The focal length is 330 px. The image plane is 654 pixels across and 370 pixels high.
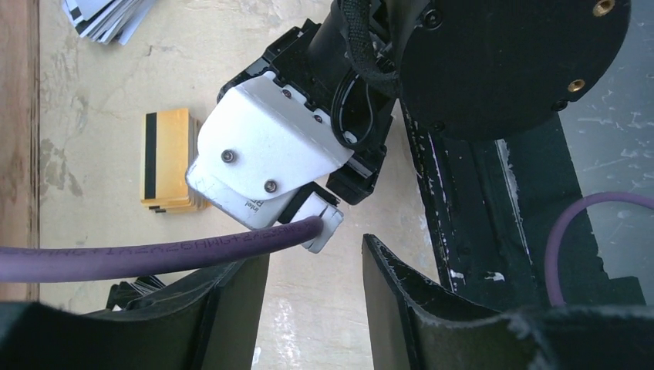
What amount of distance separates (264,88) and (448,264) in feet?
0.685

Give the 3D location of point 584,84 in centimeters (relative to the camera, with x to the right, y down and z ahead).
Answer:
(7.0, -2.9, 9.0)

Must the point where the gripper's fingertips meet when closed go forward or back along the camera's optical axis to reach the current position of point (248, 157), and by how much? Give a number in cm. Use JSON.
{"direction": "back", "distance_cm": 1.9}

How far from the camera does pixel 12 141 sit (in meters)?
0.386

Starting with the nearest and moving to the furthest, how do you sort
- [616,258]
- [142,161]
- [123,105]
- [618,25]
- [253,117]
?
[618,25]
[253,117]
[616,258]
[142,161]
[123,105]

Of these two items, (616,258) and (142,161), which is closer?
(616,258)

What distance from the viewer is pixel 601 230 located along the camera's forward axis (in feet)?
0.807

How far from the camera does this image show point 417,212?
0.286m

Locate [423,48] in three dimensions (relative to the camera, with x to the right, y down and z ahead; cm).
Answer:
(2.3, -3.6, 8.4)

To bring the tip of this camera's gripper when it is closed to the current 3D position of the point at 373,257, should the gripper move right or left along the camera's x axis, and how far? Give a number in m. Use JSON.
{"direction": "right", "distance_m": 0.022}

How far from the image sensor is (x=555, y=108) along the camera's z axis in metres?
0.097

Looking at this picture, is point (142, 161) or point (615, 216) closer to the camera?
point (615, 216)

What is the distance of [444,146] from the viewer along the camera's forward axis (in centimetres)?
28.3

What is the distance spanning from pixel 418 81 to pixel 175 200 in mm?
279

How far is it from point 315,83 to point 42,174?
1.304ft

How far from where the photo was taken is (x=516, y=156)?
10.42 inches

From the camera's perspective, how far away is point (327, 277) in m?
0.297

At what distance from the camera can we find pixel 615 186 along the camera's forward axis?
24.7 cm

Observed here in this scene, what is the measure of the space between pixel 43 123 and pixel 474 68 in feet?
1.627

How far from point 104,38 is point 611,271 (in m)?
0.529

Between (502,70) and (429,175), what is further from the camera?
(429,175)

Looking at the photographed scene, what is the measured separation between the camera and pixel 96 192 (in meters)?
0.367

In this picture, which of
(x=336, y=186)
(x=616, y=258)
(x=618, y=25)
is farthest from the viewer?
(x=616, y=258)

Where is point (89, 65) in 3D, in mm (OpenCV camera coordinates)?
(-289, -145, 389)

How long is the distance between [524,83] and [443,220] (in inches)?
7.81

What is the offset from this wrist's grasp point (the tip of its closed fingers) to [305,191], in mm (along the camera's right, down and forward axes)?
(-3, -23, -11)

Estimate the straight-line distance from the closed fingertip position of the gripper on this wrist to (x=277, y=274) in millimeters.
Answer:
175
